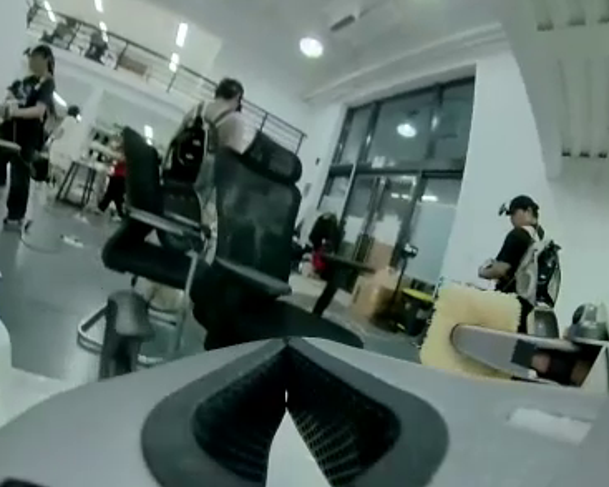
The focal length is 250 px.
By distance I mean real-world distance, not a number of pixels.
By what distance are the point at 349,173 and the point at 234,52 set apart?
158.24 inches

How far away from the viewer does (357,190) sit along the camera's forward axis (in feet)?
16.61

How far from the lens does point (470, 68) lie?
3.29 meters

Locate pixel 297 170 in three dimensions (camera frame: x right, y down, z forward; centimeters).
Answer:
(-2.9, -34.5, 115.2)

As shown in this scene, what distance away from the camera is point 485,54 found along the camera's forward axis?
9.680 ft

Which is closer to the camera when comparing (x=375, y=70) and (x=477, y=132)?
(x=477, y=132)

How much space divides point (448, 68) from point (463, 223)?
284.0 cm

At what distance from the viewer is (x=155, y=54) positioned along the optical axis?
398.3cm

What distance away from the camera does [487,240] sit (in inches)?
109.15

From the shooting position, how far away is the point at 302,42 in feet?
14.71

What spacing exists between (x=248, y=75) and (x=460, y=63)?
4.60 meters

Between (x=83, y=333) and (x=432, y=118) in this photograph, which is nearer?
(x=83, y=333)

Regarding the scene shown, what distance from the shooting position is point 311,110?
20.405 ft

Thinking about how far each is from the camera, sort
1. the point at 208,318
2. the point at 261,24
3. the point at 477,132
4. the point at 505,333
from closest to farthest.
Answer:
1. the point at 505,333
2. the point at 208,318
3. the point at 477,132
4. the point at 261,24

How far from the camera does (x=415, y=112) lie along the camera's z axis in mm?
4375

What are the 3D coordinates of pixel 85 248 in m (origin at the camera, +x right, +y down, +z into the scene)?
(-2.002, 0.098, 1.848)

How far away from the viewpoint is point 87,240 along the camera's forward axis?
2.02 metres

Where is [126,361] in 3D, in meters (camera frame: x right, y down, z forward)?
(-0.173, 0.123, 0.208)

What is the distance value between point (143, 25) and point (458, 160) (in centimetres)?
689.0

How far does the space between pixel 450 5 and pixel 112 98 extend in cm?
653.8

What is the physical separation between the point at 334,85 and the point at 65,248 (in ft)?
19.58

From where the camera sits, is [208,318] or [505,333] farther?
[208,318]

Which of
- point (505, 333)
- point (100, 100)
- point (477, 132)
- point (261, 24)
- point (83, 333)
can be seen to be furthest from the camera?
point (261, 24)
